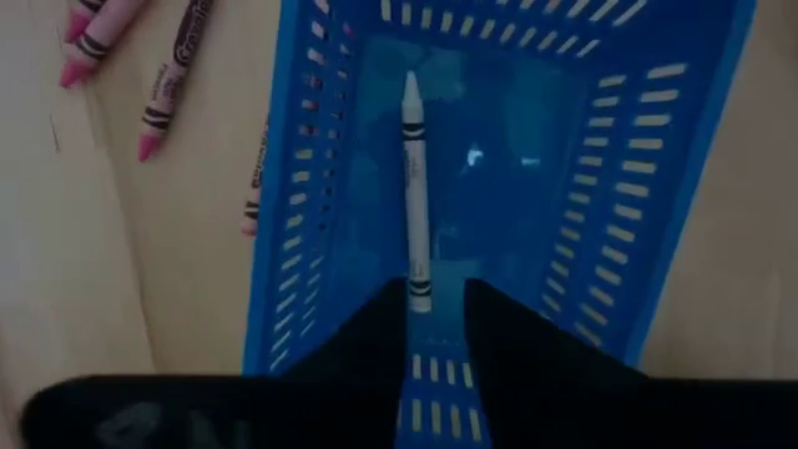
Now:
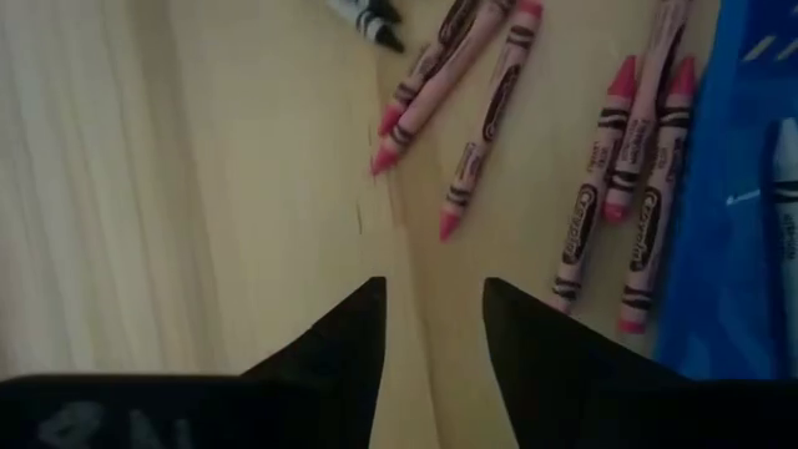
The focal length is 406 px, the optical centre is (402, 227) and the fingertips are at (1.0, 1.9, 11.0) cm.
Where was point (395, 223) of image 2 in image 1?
[97, 144]
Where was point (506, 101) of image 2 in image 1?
[203, 27]
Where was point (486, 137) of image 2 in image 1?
[179, 60]
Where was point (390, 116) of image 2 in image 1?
[78, 22]
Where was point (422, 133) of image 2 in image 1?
[118, 47]
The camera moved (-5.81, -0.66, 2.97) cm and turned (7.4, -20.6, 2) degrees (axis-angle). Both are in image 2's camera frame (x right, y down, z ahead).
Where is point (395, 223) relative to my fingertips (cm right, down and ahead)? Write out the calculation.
In image 1: (97, 144)
Lens distortion: small
Without the rotation = (97, 144) rotated by (-7.4, 20.6, -2) degrees = (285, 214)
Disparity in x = 285 - 395 = -110 px
Pixels from centre = 285 - 402 = -117 px
Depth = (focal length × move right - pixels from centre × move ahead) / disparity = (406 × (-5.81) - (-117) × 2.97) / (-110) = (-2358.86 - (-347.49)) / (-110) = -2011.37 / (-110) = 18.3 cm
Right of the camera = (x - centre x) × depth / focal length = (395 - 402) × 18.3 / 406 = -0.3 cm
Down from the camera = (y - centre y) × depth / focal length = (223 - 227) × 18.3 / 406 = -0.2 cm
From the fingertips = (right, down, depth) - fingertips = (-0.3, -0.2, 18.3) - (1.0, 1.9, 11.0) = (-1.3, -2.1, 7.3) cm
Between the fingers? no
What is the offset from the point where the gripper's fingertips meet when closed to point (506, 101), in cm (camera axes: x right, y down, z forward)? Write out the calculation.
In image 1: (203, 27)
Lens distortion: small
Without the rotation = (203, 27) rotated by (-7.4, 20.6, -2) degrees = (363, 108)
Disparity in x = 363 - 506 = -143 px
Pixels from centre = 363 - 402 = -39 px
Depth = (focal length × move right - pixels from centre × move ahead) / disparity = (406 × (-5.81) - (-39) × 2.97) / (-143) = (-2358.86 - (-115.83)) / (-143) = -2243.03 / (-143) = 15.7 cm
Right of the camera = (x - centre x) × depth / focal length = (506 - 402) × 15.7 / 406 = 4.0 cm
Down from the camera = (y - centre y) × depth / focal length = (101 - 227) × 15.7 / 406 = -4.9 cm
From the fingertips = (right, down, depth) - fingertips = (4.0, -4.9, 15.7) - (1.0, 1.9, 11.0) = (3.0, -6.8, 4.7) cm
Between the fingers? no
